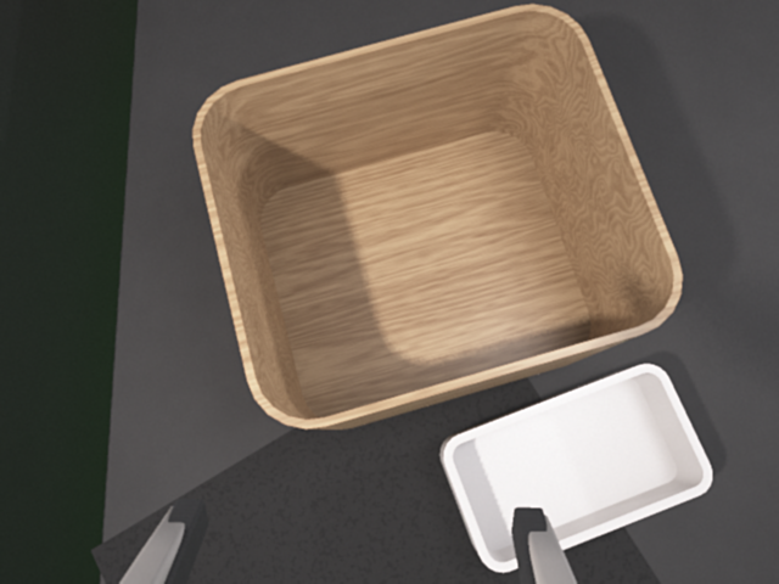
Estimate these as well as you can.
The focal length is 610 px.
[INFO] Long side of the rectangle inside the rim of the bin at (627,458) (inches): 7.7
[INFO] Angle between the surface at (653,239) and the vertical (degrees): 0
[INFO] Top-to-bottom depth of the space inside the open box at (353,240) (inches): 7.5
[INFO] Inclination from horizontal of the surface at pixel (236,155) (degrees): 90
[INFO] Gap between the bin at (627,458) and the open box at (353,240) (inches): 0.9
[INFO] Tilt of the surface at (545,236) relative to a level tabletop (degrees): 0
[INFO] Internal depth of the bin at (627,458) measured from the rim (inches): 2.1
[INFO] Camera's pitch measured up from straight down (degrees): 13
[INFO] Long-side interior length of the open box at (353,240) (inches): 11.5
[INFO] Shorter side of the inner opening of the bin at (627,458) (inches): 4.0
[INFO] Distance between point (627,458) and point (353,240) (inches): 13.2
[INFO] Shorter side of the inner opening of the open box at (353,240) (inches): 9.9
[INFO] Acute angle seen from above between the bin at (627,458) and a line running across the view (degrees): 20
